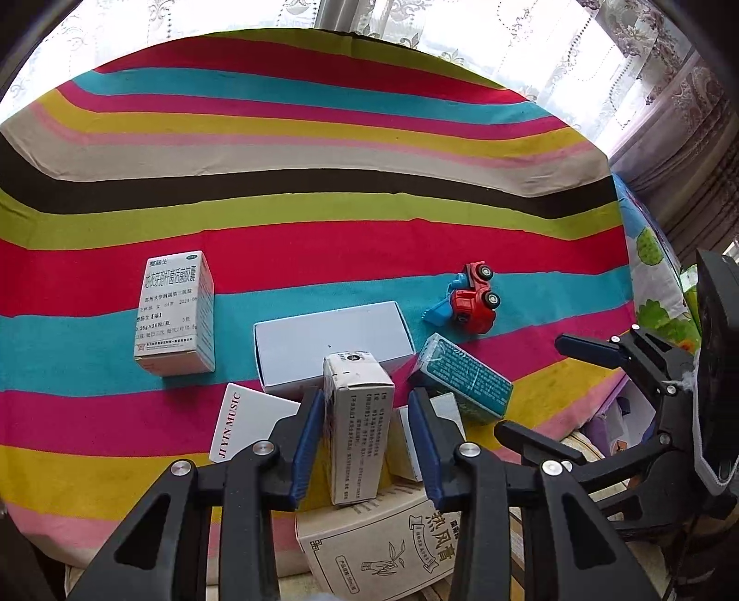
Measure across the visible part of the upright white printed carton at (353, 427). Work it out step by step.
Physical span ~ 2.6 cm
Endpoints: (327, 430), (389, 425)
Span in pixels = sqrt((389 - 327)**2 + (430 - 425)**2) = 62 px
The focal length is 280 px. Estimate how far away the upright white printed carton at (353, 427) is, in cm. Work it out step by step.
Distance = focal length * physical span / span in pixels = 280 * 2.6 / 62 = 11.7 cm
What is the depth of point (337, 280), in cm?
21.3
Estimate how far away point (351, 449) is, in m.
0.112
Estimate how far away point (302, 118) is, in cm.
32.0
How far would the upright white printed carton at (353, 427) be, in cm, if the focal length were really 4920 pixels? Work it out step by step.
Distance = focal length * physical span / span in pixels = 4920 * 2.6 / 62 = 206.3 cm
